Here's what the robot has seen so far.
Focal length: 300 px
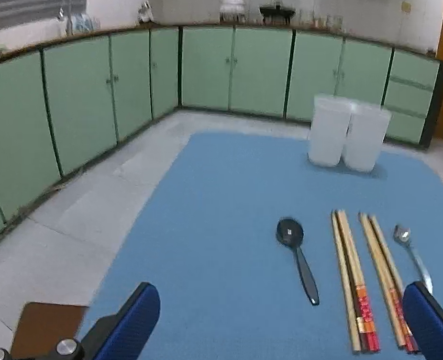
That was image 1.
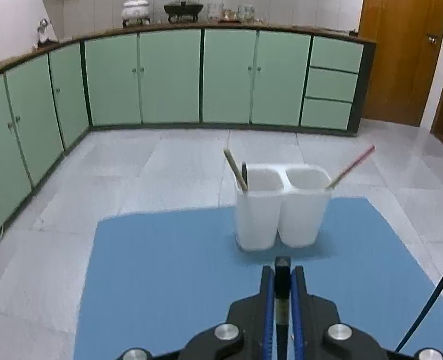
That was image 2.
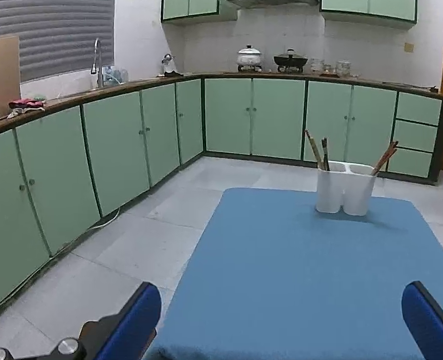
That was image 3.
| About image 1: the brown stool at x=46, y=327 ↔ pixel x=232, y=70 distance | 7.1 feet |
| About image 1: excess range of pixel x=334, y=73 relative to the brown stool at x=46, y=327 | 4.8 feet |
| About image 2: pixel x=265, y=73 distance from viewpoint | 6.4 feet |
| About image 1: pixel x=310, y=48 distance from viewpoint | 6.4 feet |
